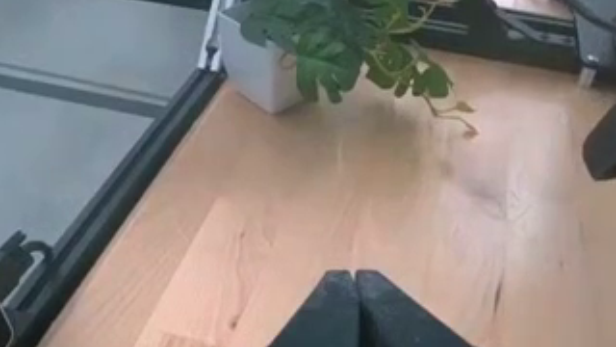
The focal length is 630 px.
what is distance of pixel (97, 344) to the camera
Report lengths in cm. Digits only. 32.2
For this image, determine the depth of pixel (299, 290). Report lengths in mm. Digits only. 358
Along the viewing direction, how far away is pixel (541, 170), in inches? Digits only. 18.0
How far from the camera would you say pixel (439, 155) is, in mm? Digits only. 466
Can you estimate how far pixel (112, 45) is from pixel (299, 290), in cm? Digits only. 201.0
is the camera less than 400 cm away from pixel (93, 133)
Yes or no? yes
